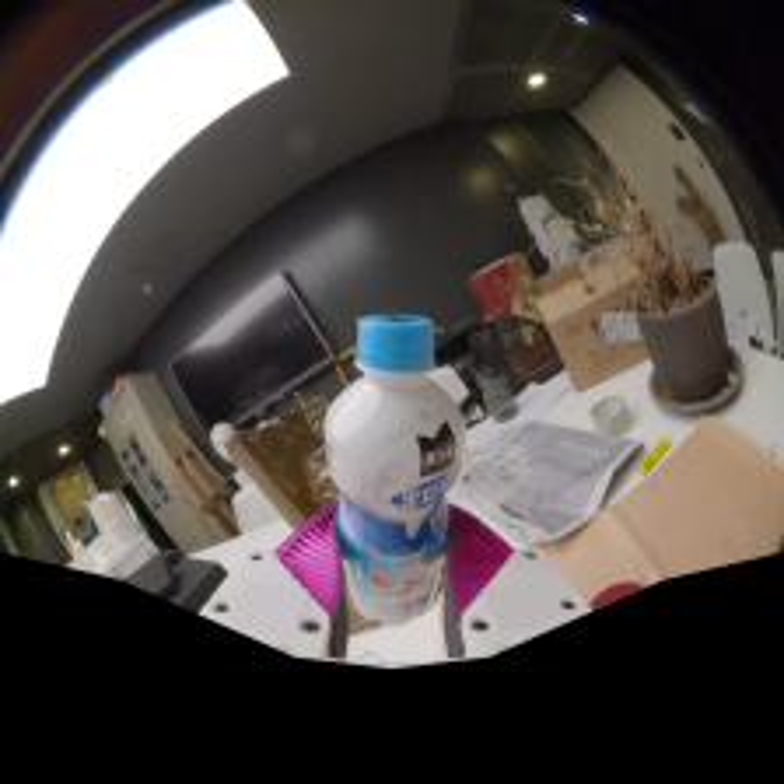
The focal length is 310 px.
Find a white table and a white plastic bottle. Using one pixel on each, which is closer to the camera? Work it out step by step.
White table: at (628, 474), depth ~ 38.6 cm
White plastic bottle: at (393, 474), depth ~ 9.0 cm
Depths: 9.0 < 38.6
Closer: white plastic bottle
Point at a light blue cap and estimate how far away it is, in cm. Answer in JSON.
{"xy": [397, 344], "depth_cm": 8.9}
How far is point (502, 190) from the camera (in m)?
2.141
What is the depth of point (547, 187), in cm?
222.6
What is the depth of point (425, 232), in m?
2.244
